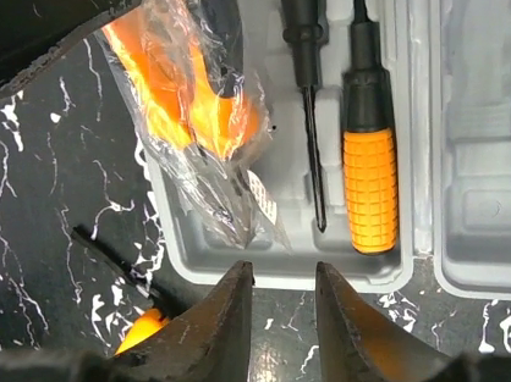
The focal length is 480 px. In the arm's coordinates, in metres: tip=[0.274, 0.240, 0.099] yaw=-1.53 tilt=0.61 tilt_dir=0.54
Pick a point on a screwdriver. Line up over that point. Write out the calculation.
Screwdriver: pixel (368, 118)
Going straight down, the gripper lands at: (339, 208)
Error right in the picture ≈ 0.013 m
Error up in the picture ≈ 0.042 m
Picture right, in the arm's axes = (cos(yaw), sin(yaw)) = (cos(-1.53), sin(-1.53)) = (0.041, -0.999)
Picture up, in the arm's axes = (-sin(yaw), cos(yaw)) = (0.999, 0.041)
Move = error right × picture right + error up × picture up = 0.013 × (0.041, -0.999) + 0.042 × (0.999, 0.041) = (0.042, -0.011) m
Goal = tip + move = (0.274, 0.240) + (0.042, -0.011) = (0.316, 0.229) m
Distance to move = √(0.042² + (-0.011)²) = 0.043 m
Lined up before the move (within 0.02 m)? 0.043 ≥ 0.02, so no
